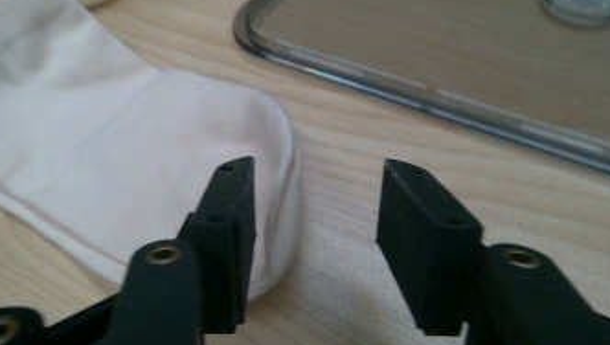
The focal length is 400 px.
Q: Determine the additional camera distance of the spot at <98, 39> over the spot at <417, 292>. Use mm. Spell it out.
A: ninety-eight millimetres
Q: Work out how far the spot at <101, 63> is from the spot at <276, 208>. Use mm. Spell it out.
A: one hundred sixteen millimetres
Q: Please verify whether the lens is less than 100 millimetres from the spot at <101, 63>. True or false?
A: false
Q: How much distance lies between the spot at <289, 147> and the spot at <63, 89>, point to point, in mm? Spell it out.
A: one hundred twelve millimetres
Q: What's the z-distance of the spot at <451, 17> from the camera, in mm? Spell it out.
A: one hundred ninety-nine millimetres
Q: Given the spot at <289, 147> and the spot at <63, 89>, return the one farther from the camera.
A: the spot at <63, 89>
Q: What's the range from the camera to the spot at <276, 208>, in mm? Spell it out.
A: one hundred twenty-two millimetres
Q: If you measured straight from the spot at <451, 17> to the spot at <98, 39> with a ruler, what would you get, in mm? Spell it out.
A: one hundred sixty-eight millimetres
